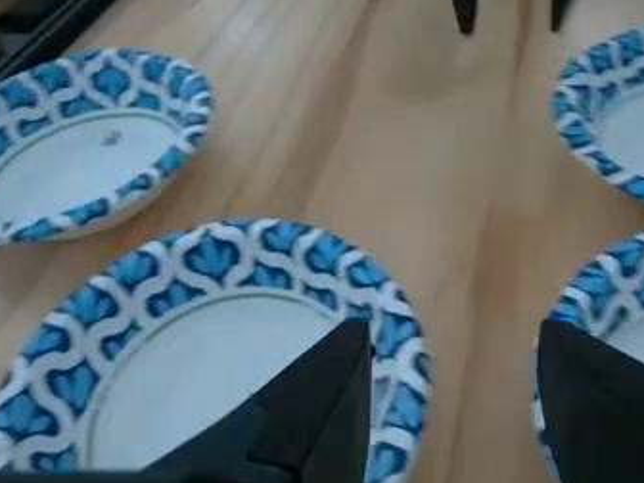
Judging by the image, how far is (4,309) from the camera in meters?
0.38

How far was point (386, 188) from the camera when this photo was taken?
39.0 cm

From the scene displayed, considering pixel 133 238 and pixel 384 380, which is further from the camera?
pixel 133 238

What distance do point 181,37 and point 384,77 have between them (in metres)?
0.20

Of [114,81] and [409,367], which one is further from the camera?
[114,81]

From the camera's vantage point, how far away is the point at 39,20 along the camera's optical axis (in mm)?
621

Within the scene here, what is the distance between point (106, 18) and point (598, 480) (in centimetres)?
63.3

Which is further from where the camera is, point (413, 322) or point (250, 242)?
point (250, 242)

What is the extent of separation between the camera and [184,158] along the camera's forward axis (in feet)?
1.25

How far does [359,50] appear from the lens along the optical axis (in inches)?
19.95

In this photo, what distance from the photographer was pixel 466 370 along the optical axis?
0.29 meters

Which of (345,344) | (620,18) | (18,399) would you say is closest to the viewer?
(345,344)

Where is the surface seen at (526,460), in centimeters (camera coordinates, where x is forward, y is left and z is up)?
(26.0, -8.9, -9.6)

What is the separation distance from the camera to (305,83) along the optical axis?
48.6 cm

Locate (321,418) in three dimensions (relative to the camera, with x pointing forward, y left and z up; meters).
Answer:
(0.068, 0.000, -0.019)

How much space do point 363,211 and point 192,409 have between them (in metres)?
0.15

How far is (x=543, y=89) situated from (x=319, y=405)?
41.5 cm

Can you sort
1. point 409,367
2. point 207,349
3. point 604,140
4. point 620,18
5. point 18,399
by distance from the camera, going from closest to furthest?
point 409,367
point 18,399
point 207,349
point 604,140
point 620,18

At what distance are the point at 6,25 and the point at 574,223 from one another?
0.56 m

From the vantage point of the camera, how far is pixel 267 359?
12.30 inches

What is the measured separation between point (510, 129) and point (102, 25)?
0.40 m

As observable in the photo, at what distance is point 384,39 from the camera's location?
51.2 centimetres

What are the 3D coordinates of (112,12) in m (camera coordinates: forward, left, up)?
(0.621, 0.196, 0.218)
